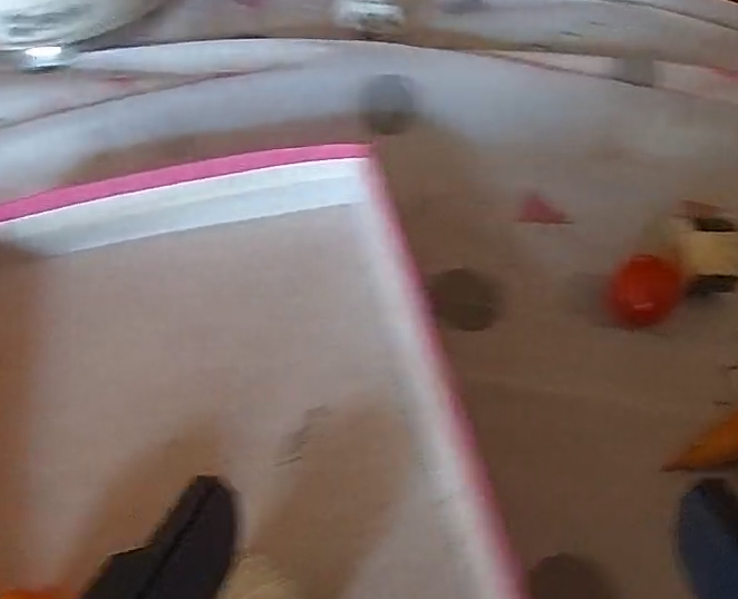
Q1. What's the distance to the surface at column 482, row 111 from the camera position?
A1. 32.8 cm

Q2. How far from the surface at column 188, row 251 is the surface at column 613, row 145?
A2. 21.5 cm

Q3. For this image, determine the depth of the surface at column 69, row 175.
A3. 31.7 cm

Q4. the surface at column 613, row 145 or the surface at column 282, row 7 nearer to camera
A4. the surface at column 613, row 145

